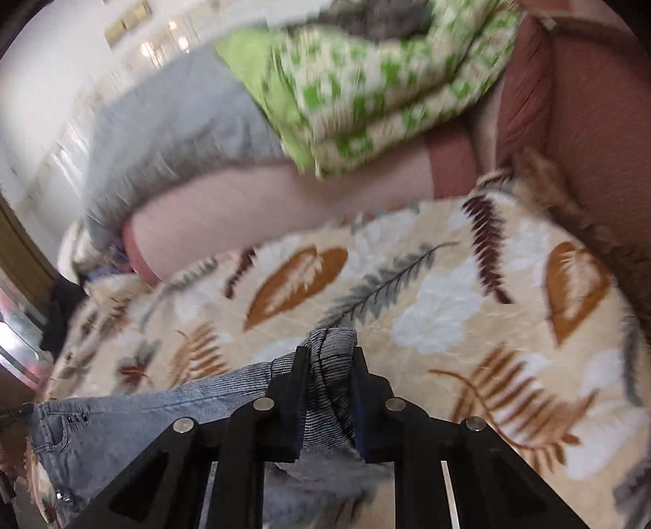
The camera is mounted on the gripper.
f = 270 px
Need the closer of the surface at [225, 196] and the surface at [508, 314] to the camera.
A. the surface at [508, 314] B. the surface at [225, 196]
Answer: A
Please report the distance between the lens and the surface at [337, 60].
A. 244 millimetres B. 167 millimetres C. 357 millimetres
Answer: A
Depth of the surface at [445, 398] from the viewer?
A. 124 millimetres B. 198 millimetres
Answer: B
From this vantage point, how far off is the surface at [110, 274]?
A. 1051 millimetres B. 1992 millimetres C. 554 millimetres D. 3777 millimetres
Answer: C
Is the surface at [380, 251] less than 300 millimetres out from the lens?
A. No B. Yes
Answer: A
